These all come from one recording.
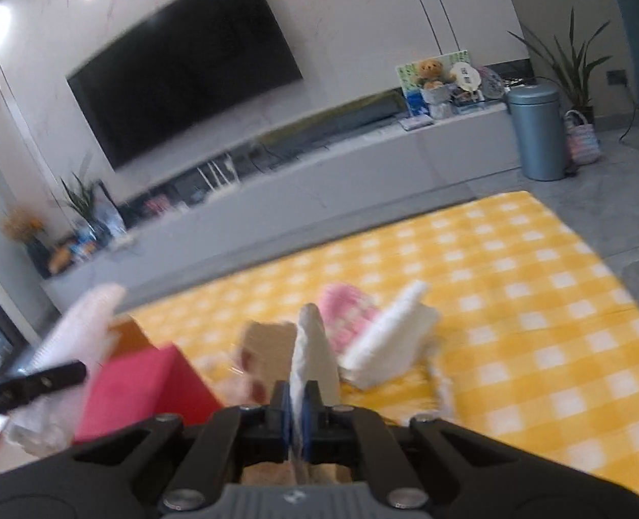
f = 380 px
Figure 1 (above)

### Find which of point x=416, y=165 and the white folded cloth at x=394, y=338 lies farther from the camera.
Of the pair point x=416, y=165 and the white folded cloth at x=394, y=338, the one farther out is point x=416, y=165.

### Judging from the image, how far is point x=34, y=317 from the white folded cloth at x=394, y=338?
The white folded cloth at x=394, y=338 lies at a distance from point x=34, y=317 of about 303 cm.

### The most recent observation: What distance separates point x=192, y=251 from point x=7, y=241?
The vector from point x=192, y=251 to point x=7, y=241 has a length of 166 cm.

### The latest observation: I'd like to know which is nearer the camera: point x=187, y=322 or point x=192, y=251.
When point x=187, y=322 and point x=192, y=251 are compared by distance to the camera, the closer is point x=187, y=322.

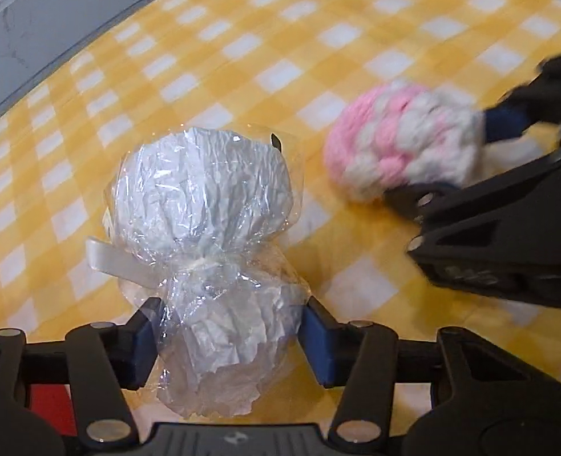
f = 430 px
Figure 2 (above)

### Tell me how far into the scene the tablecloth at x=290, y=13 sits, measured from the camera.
The image puts the tablecloth at x=290, y=13 at a depth of 35 cm.

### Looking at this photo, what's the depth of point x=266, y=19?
Along the camera's viewing axis, point x=266, y=19 is 35 cm out.

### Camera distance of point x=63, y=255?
The scene depth at point x=63, y=255 is 28 cm.

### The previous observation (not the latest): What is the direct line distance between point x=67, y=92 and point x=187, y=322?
The direct distance between point x=67, y=92 and point x=187, y=322 works out to 213 cm.

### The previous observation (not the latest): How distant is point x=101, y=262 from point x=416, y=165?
The vector from point x=416, y=165 to point x=101, y=262 has a length of 195 cm.

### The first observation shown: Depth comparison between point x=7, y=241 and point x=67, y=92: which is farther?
Between point x=67, y=92 and point x=7, y=241, the one that lies farther from the camera is point x=7, y=241.

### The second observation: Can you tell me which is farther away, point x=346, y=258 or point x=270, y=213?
Of point x=346, y=258 and point x=270, y=213, the one with the larger depth is point x=346, y=258.

